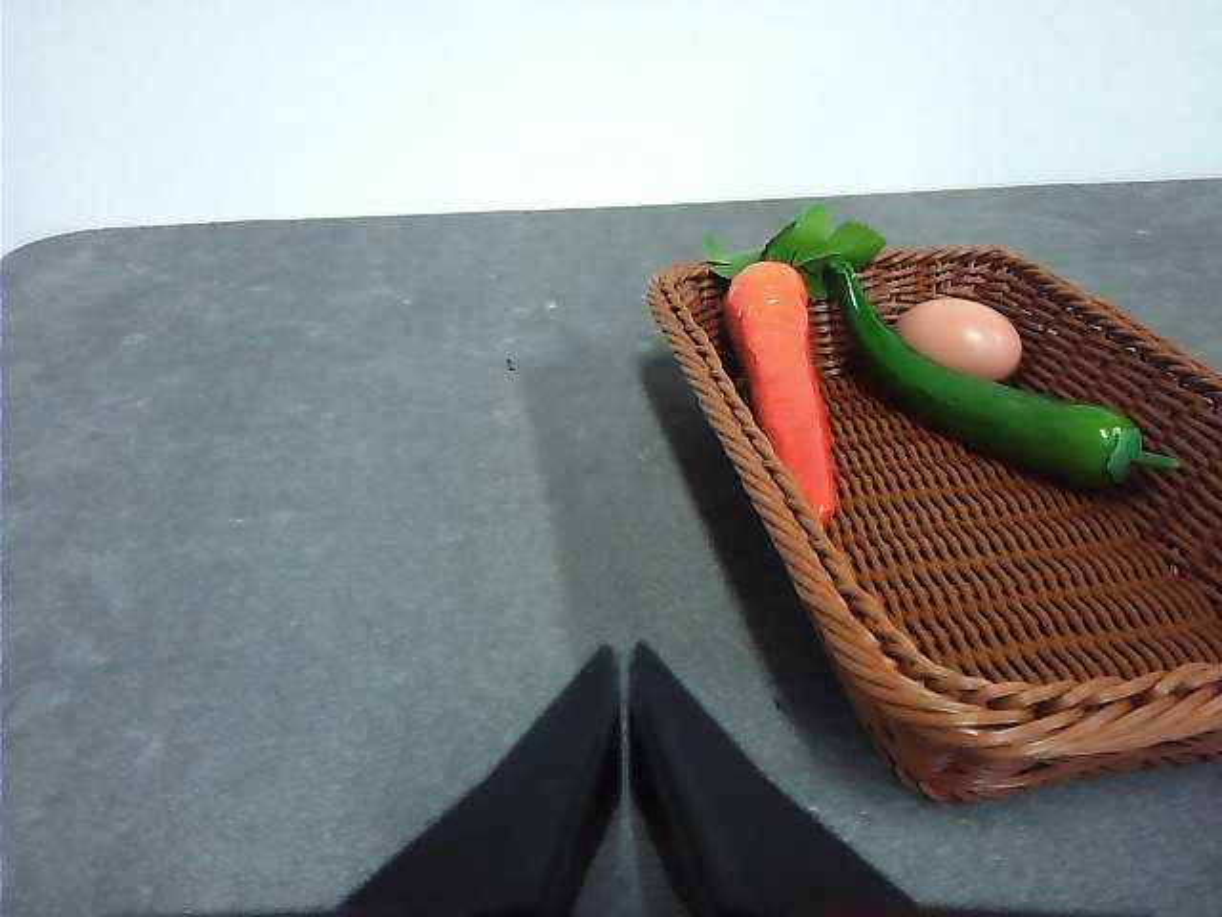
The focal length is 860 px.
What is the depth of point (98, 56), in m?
0.624
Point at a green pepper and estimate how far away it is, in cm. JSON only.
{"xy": [974, 405], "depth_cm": 36.8}
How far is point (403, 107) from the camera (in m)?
0.676
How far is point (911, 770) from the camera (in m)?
0.232
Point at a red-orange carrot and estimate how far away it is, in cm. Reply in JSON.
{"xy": [789, 383], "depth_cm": 35.5}
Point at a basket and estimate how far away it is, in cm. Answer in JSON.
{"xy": [995, 612], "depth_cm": 29.6}
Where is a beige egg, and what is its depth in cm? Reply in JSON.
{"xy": [959, 335], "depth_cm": 40.6}
